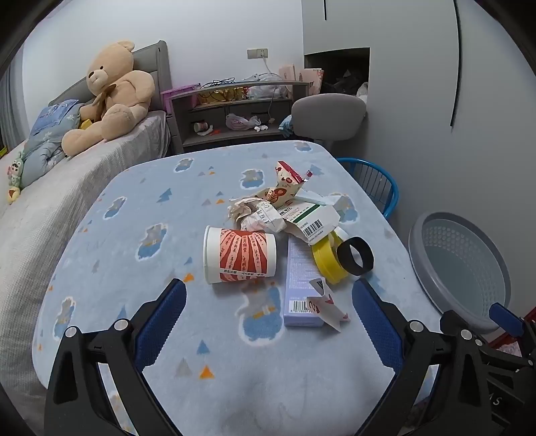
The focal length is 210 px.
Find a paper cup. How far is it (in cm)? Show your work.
Location: (239, 255)
Opposite edges: (203, 254), (276, 254)
Size in pixels = 276 − 203 = 73 px
Actual size ≈ 7.9 cm
Depth = focal length × actual size / size in pixels = 210 × 7.9 / 73 = 22.7 cm
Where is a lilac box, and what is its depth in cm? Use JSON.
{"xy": [299, 288], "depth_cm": 20.9}
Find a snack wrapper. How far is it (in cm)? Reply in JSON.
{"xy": [285, 185], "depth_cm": 24.8}
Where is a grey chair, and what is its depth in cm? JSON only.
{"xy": [328, 114], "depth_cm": 73.8}
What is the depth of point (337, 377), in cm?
16.1
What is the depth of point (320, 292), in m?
0.16
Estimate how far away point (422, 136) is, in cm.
50.1
